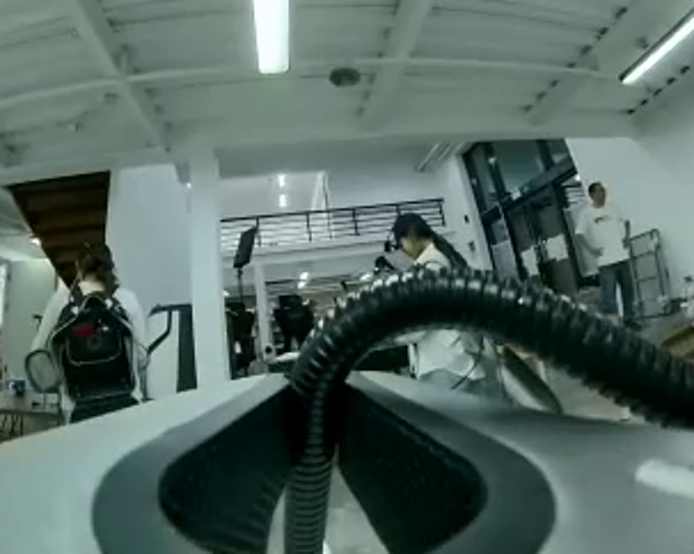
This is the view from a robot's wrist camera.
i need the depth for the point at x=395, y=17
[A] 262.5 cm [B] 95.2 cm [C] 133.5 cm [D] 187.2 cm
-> [D] 187.2 cm
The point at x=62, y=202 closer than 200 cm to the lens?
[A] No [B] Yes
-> [A] No
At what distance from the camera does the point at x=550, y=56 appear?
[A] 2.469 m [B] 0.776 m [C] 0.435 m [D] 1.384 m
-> [A] 2.469 m
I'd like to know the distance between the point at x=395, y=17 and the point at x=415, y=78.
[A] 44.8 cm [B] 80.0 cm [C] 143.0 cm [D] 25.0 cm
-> [B] 80.0 cm
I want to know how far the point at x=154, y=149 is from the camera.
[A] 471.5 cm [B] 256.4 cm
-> [B] 256.4 cm
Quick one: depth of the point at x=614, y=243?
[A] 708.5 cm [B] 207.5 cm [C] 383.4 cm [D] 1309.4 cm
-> [C] 383.4 cm
